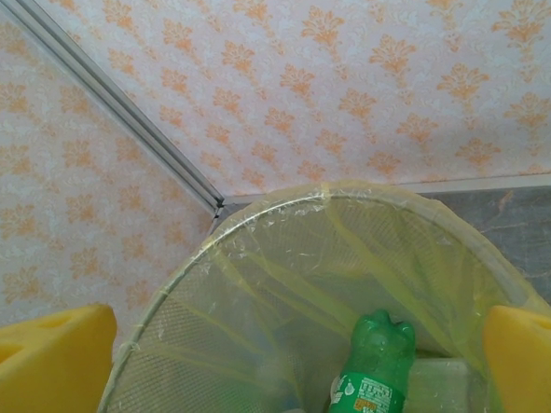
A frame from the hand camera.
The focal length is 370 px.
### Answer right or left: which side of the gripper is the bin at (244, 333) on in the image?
Left

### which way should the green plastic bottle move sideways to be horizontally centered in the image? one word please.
Left

